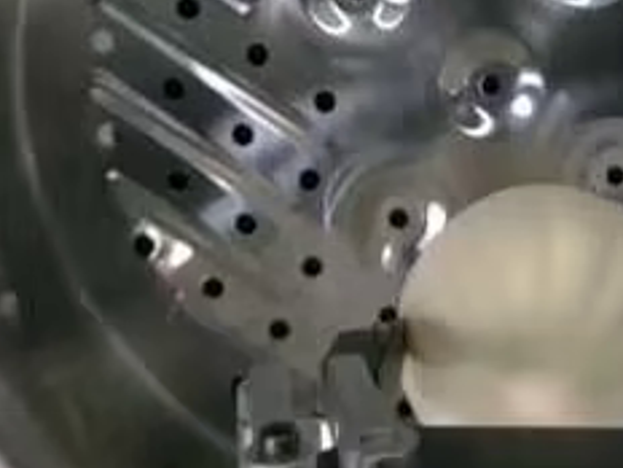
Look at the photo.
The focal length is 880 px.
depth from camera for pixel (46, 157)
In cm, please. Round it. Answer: Depth: 28 centimeters.
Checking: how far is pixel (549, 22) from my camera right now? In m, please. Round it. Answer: It's about 0.27 meters away.
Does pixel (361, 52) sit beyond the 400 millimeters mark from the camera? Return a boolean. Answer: False
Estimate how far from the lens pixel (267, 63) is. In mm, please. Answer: 281 millimeters.
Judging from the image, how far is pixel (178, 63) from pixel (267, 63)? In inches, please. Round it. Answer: It comes to 1 inch.
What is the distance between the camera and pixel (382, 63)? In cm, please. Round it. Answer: Looks like 28 centimeters.
